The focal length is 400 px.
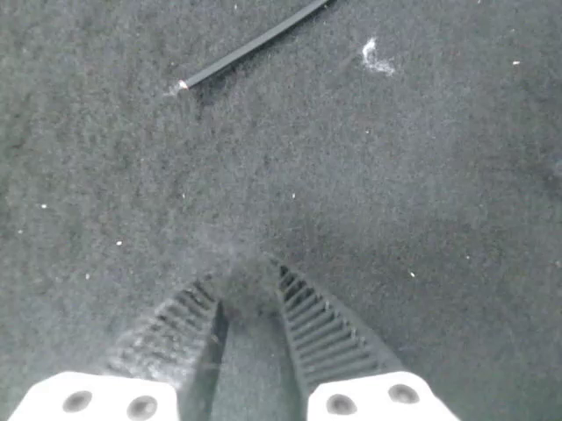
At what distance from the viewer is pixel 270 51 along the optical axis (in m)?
0.139

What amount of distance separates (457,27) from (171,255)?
0.127m

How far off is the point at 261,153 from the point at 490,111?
0.081 metres

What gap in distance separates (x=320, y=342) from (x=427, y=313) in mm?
54

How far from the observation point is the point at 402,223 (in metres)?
0.136

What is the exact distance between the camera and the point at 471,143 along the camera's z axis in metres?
0.138

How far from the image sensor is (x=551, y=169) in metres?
0.137

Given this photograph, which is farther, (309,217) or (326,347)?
(309,217)

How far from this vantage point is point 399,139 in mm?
138

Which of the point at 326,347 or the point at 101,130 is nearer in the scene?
the point at 326,347

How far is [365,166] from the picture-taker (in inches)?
5.39

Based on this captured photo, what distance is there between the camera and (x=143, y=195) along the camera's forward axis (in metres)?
0.135

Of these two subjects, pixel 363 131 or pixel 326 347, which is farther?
pixel 363 131

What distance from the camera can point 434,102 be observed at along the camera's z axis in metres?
0.139

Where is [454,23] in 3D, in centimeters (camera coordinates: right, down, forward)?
(6.3, -6.4, 14.0)

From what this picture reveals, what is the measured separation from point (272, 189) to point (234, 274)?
0.031 metres

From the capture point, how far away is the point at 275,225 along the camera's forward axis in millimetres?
135

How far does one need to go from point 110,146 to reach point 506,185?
0.136 metres

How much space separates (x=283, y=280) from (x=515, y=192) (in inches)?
3.36

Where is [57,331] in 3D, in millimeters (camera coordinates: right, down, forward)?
(-72, 42, 132)

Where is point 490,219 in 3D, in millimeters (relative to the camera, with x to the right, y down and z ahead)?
(73, 5, 136)
